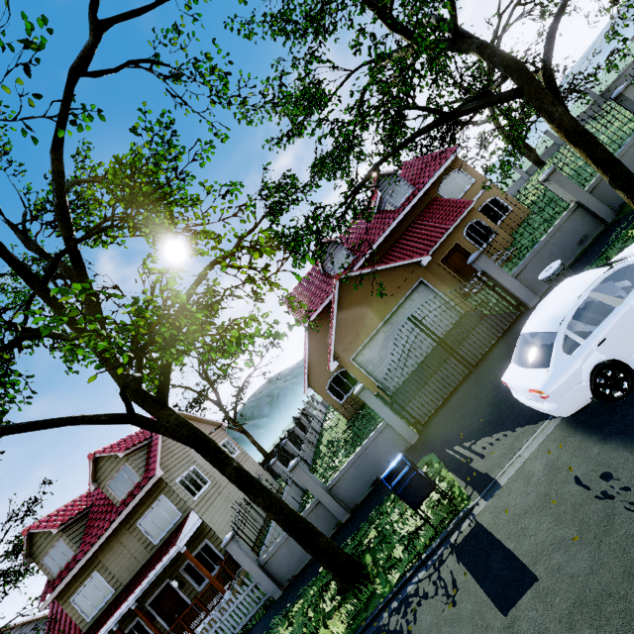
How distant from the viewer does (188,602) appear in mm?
15023

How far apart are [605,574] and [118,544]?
19444 millimetres

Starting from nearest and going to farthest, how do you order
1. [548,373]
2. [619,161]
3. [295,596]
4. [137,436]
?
[548,373] < [619,161] < [295,596] < [137,436]

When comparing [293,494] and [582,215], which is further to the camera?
[293,494]

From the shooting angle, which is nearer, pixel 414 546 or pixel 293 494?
pixel 414 546

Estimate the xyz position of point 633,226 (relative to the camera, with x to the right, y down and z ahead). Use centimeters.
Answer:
(878, -252, 880)

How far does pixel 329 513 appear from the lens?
412 inches

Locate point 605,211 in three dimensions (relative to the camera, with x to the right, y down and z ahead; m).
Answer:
(9.37, -3.42, 10.28)

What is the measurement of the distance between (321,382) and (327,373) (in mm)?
709

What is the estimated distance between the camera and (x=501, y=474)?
622 cm

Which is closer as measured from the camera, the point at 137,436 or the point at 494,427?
the point at 494,427

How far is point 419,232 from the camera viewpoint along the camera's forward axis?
20.0 m

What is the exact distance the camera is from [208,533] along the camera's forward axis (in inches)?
597

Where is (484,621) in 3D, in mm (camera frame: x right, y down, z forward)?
(2332, 4230, 4402)

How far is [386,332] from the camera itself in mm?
15008

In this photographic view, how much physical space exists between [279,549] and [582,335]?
1070 centimetres

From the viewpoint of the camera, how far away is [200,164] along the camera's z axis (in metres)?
7.80

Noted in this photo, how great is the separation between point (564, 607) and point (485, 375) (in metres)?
6.34

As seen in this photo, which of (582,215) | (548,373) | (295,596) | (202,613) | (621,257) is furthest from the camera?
(202,613)

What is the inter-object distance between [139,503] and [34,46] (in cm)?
1777

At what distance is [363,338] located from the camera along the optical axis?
1498 cm

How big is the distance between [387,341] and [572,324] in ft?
28.1

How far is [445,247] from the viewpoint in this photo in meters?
18.8
